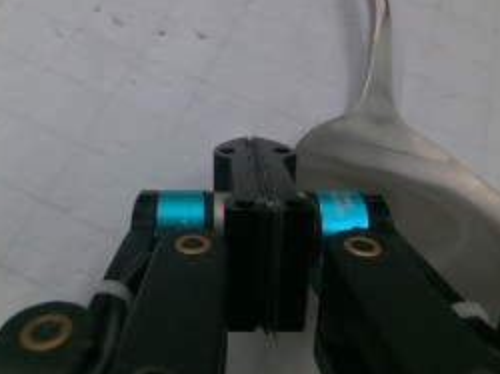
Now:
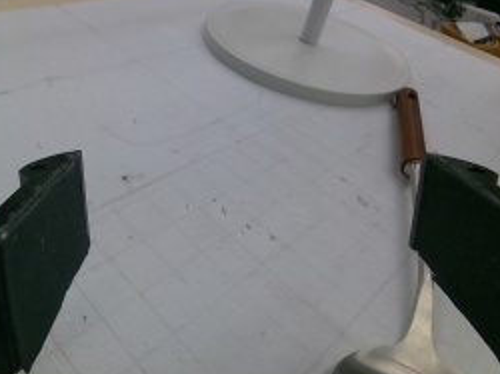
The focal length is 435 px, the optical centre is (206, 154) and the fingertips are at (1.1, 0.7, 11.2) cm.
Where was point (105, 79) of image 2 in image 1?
out of view
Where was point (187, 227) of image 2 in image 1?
[71, 67]
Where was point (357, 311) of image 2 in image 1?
[341, 98]
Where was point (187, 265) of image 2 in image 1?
[94, 126]
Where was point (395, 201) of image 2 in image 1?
out of view
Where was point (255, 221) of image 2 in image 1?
[168, 20]
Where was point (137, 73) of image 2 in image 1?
out of view
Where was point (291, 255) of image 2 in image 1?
[235, 52]
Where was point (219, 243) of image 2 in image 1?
[128, 73]
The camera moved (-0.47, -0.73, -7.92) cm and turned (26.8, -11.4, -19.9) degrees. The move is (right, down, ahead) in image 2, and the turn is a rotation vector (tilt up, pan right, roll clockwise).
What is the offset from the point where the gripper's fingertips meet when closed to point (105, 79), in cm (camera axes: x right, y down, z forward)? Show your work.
Match in image 1: out of view, so can't triangulate
Depth by eye ≈ 33.3 cm
Right of the camera = (x − centre x) × depth ÷ focal length = (105 − 206) × 33.3 ÷ 435 = -7.7 cm
Down from the camera = (y − centre y) × depth ÷ focal length = (79 − 154) × 33.3 ÷ 435 = -5.7 cm
From the fingertips = (right, down, depth) − fingertips = (-7.7, -5.7, 33.3) − (1.1, 0.7, 11.2) = (-8.8, -6.4, 22.1) cm
Is that point where the fingertips would close? no
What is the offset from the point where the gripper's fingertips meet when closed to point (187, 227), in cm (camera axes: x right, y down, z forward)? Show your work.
Match in image 1: (71, 67)
Lens distortion: small
Corrected for the turn = (71, 67) rotated by (-26.8, 11.4, 19.9) degrees = (162, 245)
Shift in x = 162 − 187 = -25 px
Pixels from centre = 162 − 206 = -44 px
Depth = (focal length × move right − pixels from centre × move ahead) ÷ shift = (435 × (-0.47) − (-44) × (-7.92)) ÷ (-25) = (-204.45 − 348.48) ÷ (-25) = -552.93 ÷ (-25) = 22.1 cm
Right of the camera = (x − centre x) × depth ÷ focal length = (187 − 206) × 22.1 ÷ 435 = -1.0 cm
Down from the camera = (y − centre y) × depth ÷ focal length = (227 − 154) × 22.1 ÷ 435 = 3.7 cm
From the fingertips = (right, down, depth) − fingertips = (-1.0, 3.7, 22.1) − (1.1, 0.7, 11.2) = (-2.1, 3.0, 10.9) cm
Is that point where the fingertips would close? no
